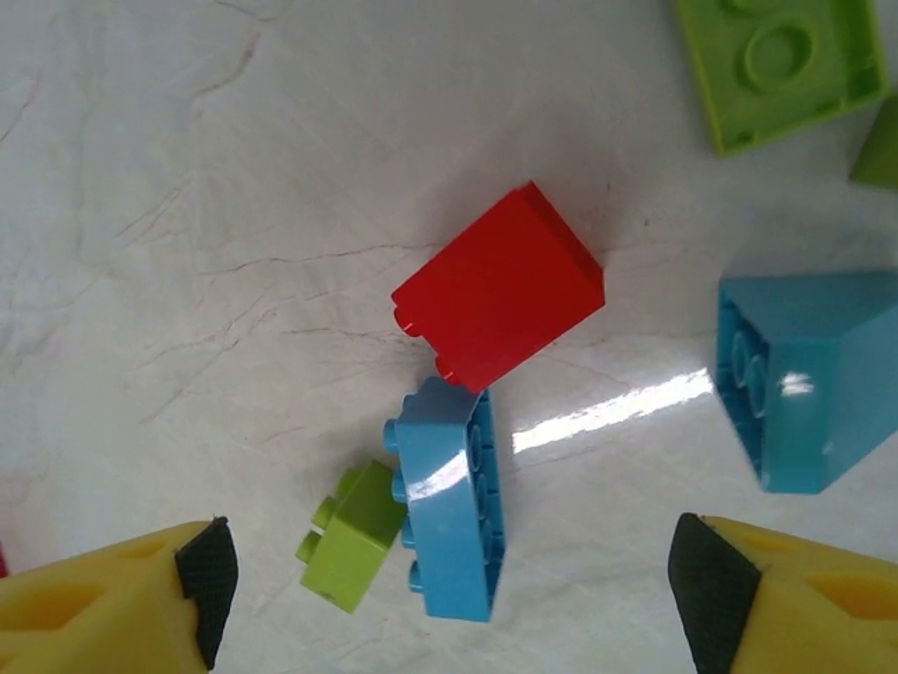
If you ran a tape measure from the lens to each object, which of the small lime brick at pixel [352, 534] or the larger blue brick at pixel [807, 381] would give the smaller reading?
the larger blue brick

From the camera's angle, does the red block at pixel [498, 288] head right if it's pushed at the larger blue brick at pixel [807, 381]?
yes

Laying a cloth over one half of the frame, left or right, which half leaves the larger blue brick at pixel [807, 381] covered?
right

Suppose I flip the picture like a mirror. Where does the red block at pixel [498, 288] land relative to the small lime brick at pixel [352, 534]: left or right?
left

In a depth map coloured red for near and blue for far, would the larger blue brick at pixel [807, 381] be bluer than the small lime brick at pixel [352, 534]?
no

